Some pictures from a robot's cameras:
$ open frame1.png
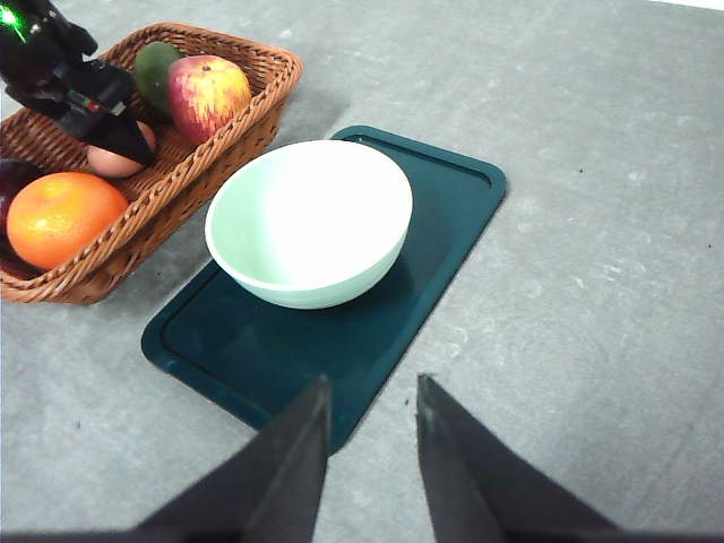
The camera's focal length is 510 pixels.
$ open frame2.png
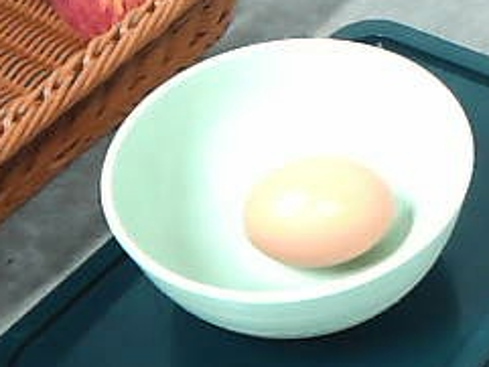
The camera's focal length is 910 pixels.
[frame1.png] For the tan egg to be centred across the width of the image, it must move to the right.
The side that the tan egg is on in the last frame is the right.
